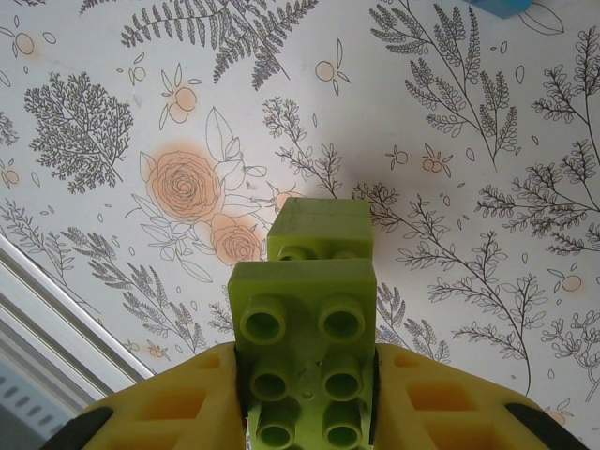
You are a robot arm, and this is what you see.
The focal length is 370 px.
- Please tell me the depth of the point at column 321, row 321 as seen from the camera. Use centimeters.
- Somewhere near 7.8 cm.
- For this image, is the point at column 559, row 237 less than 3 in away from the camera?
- no
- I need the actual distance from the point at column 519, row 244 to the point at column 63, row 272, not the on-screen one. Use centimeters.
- 25.8 cm
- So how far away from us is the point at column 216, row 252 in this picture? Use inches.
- 8.0 in.
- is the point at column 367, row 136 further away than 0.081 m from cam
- yes
